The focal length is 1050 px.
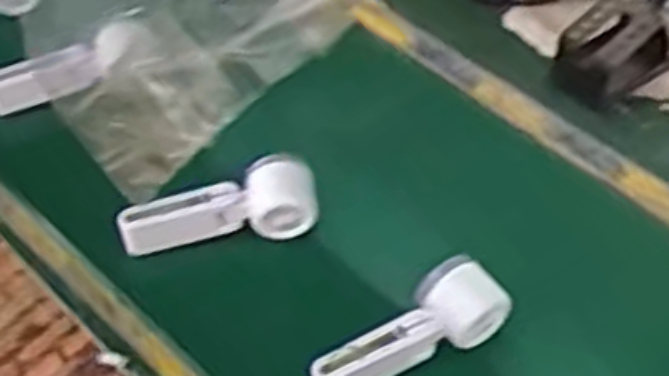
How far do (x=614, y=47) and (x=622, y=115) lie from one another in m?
0.071

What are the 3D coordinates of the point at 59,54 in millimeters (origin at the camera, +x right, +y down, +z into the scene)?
(-256, -124, 969)

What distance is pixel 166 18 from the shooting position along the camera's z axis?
334mm

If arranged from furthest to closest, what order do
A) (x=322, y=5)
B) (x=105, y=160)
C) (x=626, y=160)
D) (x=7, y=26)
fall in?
(x=7, y=26), (x=626, y=160), (x=105, y=160), (x=322, y=5)

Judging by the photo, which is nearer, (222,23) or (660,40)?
(222,23)

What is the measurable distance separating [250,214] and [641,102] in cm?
40.2

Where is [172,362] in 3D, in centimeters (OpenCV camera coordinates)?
(-12.9, 13.9, 83.4)

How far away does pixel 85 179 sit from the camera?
1.098 meters

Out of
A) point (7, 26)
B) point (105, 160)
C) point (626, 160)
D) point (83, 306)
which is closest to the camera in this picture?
point (105, 160)

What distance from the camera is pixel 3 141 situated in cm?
107.4

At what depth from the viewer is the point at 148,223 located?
88.6 cm

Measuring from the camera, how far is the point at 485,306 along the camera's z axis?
0.823m

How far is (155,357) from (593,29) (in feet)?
1.721

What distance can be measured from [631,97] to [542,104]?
0.279 ft

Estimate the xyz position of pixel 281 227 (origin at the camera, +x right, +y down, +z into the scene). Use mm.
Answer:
(-46, 34, 903)

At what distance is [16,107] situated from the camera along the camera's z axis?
1.017 metres

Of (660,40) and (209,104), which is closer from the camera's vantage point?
(209,104)

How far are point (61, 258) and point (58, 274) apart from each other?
0.014 m

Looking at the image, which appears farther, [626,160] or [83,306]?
[626,160]

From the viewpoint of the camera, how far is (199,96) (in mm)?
329

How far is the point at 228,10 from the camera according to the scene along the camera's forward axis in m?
0.320

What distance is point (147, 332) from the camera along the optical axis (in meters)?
0.872

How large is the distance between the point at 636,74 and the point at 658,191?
13.5cm
